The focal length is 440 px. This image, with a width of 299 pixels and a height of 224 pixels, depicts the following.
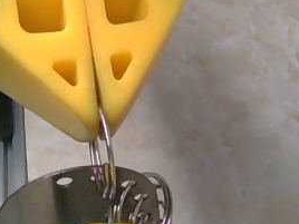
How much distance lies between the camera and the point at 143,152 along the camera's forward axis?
1.299 ft

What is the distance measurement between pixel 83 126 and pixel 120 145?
0.30 m

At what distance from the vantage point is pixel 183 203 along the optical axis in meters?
0.37

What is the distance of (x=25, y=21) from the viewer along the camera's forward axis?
9.8cm

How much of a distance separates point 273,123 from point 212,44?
124 millimetres

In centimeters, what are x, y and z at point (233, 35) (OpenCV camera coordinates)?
(9.8, -9.1, 52.0)

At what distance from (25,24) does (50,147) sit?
11.87 inches

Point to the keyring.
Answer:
(106, 140)

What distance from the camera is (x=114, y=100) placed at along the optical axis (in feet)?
0.32

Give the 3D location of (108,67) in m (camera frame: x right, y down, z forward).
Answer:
(-0.009, -0.010, 0.096)

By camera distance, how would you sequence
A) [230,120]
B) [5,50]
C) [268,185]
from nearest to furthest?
[5,50]
[268,185]
[230,120]

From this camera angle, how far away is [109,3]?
0.10 m

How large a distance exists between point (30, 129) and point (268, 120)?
0.23m

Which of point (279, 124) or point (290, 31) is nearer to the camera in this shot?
point (279, 124)

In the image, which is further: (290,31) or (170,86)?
(290,31)

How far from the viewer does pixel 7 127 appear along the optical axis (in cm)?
39.3

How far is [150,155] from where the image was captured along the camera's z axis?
1.292ft

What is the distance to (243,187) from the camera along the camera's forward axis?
1.250 feet
